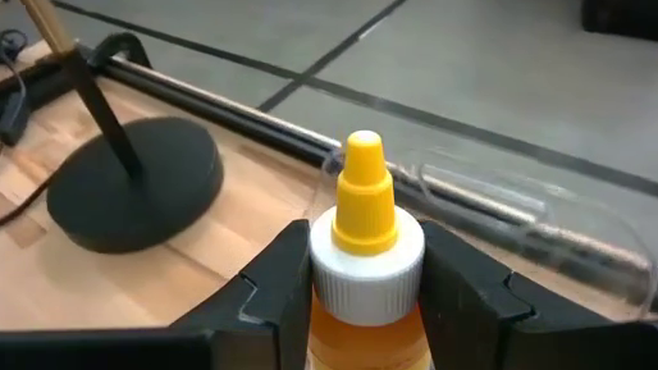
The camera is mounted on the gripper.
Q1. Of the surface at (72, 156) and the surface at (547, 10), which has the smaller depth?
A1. the surface at (72, 156)

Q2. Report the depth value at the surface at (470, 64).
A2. It's 2.03 m away.

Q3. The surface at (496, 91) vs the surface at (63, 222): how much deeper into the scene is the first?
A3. My estimate is 1.52 m.

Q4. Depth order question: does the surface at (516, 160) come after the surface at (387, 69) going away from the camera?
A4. no

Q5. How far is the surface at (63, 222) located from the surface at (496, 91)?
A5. Approximately 1.86 m.

